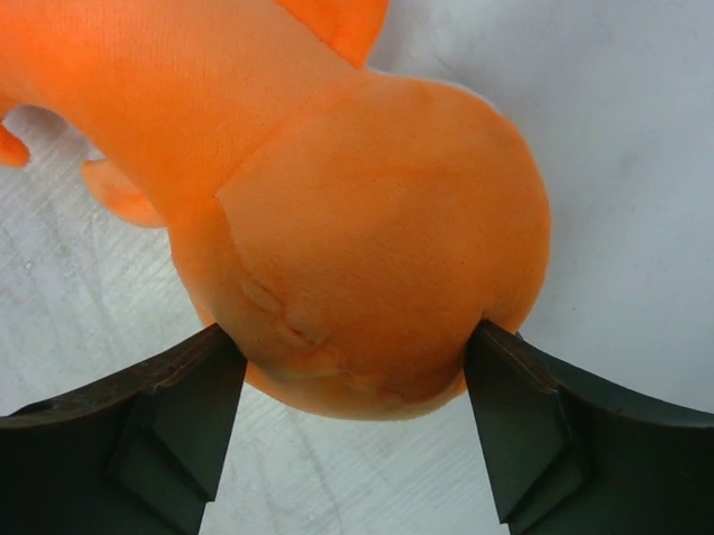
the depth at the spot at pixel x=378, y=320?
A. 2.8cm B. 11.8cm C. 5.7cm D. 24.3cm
B. 11.8cm
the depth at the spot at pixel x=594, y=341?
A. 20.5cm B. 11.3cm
A. 20.5cm
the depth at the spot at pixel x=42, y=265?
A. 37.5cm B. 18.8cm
B. 18.8cm
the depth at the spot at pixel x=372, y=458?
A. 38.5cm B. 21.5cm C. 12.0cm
B. 21.5cm
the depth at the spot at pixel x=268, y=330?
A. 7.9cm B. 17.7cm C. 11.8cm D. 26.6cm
C. 11.8cm
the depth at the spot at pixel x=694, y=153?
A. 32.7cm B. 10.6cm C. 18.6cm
C. 18.6cm
